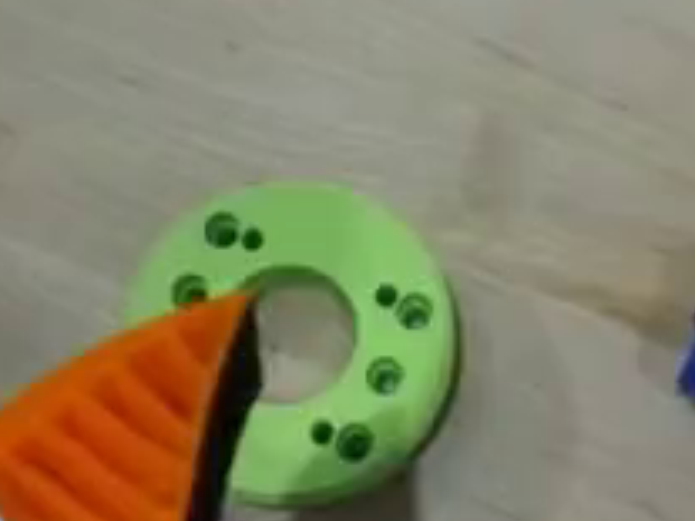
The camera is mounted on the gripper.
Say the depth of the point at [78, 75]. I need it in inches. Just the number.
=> 15
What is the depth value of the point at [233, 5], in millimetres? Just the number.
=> 386
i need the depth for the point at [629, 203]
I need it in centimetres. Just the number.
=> 35
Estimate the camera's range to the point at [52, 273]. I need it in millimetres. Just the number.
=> 364
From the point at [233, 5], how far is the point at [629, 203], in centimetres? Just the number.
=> 14
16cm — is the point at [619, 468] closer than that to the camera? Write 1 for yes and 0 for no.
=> 0
